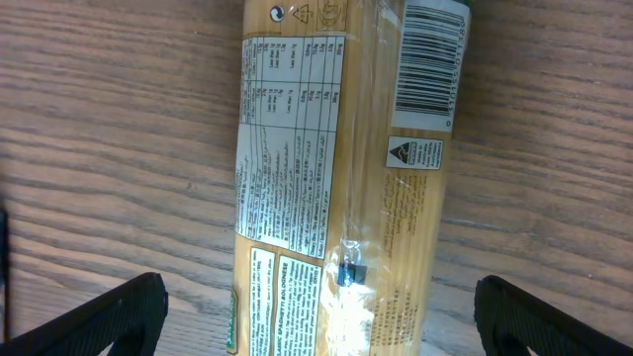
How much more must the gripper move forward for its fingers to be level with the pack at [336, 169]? 34 millimetres
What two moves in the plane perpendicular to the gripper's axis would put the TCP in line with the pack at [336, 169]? 7 millimetres right; 24 millimetres up
